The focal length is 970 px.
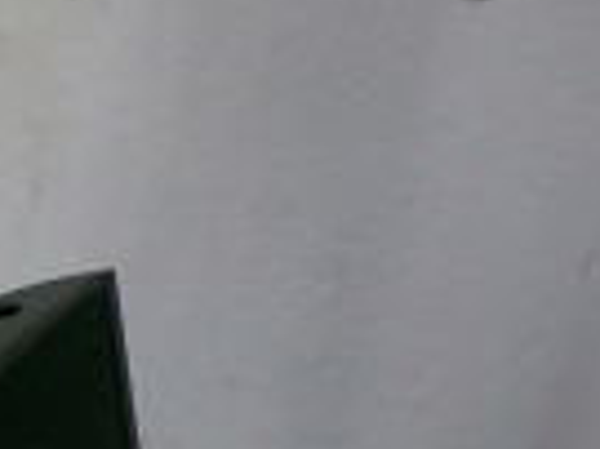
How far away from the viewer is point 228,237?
24.7cm

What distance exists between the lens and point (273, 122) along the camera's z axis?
245 millimetres

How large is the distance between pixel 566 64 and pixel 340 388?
9.6 centimetres

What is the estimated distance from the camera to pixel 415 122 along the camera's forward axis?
0.236 m

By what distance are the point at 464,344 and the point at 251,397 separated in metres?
0.054

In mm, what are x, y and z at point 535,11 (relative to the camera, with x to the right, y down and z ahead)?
(57, -52, 230)

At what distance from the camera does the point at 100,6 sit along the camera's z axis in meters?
0.259

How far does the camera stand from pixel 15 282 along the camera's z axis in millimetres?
261

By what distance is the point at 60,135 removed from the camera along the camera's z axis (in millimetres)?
260

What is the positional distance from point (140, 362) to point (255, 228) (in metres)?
0.044

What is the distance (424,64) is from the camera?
0.236m

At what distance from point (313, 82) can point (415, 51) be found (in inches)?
1.03

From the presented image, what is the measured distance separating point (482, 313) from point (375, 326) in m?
0.026

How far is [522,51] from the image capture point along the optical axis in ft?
0.755

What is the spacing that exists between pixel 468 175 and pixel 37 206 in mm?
109

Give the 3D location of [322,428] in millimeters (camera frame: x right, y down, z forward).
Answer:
(6, 50, 237)

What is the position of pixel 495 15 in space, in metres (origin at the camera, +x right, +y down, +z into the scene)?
(0.048, -0.051, 0.233)

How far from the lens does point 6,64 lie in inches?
10.43
